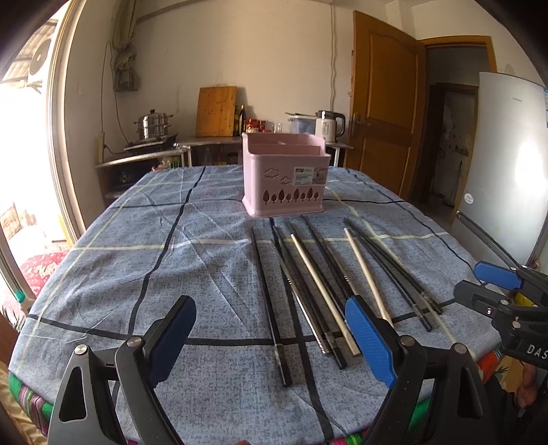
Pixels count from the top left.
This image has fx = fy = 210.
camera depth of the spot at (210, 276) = 234 mm
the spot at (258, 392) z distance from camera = 127 mm
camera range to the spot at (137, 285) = 206 mm
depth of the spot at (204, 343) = 161 mm
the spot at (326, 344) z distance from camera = 164 mm
